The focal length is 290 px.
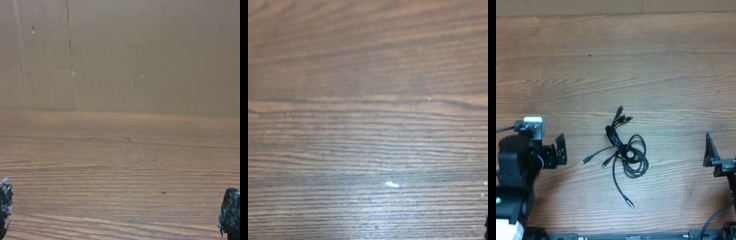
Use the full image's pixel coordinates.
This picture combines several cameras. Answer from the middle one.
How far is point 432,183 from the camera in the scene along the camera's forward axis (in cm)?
24.6

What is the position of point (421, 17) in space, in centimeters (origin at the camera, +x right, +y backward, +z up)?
(5.8, -32.1, 11.2)

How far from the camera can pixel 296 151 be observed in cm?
24.4

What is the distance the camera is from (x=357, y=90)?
0.274m

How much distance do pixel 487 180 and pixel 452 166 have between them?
0.101 ft

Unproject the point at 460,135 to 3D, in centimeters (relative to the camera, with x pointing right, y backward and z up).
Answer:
(8.3, -26.7, -1.4)

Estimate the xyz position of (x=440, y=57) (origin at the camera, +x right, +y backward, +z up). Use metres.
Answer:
(0.074, -0.300, 0.063)

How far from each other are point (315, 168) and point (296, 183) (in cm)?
1.9

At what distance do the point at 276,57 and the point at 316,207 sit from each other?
5.84 inches

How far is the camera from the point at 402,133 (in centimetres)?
26.1

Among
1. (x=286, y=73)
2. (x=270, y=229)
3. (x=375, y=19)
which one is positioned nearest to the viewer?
(x=270, y=229)

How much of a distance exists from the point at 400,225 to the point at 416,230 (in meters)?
0.012

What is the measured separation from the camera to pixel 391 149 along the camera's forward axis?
0.254m

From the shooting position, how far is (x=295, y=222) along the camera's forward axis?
221mm

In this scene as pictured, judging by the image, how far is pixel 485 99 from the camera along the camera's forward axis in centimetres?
28.5

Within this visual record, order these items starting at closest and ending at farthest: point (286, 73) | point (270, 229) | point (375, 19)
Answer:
point (270, 229), point (286, 73), point (375, 19)

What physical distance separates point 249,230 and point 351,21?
22.1cm

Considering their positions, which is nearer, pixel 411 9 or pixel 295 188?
pixel 295 188

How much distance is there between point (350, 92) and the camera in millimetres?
272

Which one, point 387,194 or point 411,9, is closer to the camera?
point 387,194

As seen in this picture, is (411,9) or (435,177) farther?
(411,9)

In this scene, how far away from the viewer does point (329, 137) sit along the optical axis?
0.252 m

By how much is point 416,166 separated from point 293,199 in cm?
10.4
